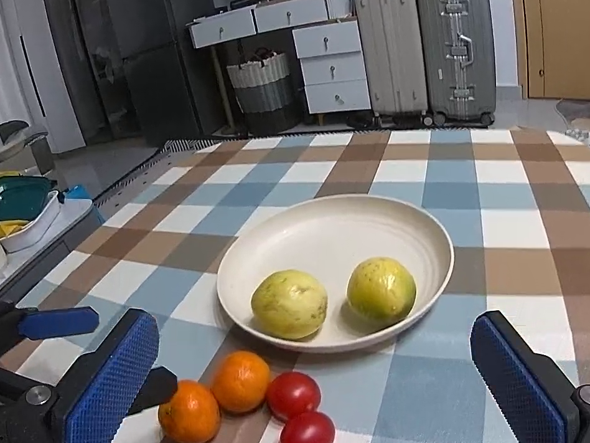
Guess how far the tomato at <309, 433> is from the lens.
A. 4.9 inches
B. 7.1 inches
B
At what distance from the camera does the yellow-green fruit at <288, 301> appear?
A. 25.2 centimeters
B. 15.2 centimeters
A
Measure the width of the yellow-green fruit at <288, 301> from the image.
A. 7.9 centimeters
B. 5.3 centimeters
B
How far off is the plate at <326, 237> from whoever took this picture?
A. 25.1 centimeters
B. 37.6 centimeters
B
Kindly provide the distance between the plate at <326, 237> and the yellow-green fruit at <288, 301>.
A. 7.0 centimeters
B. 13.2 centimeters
B
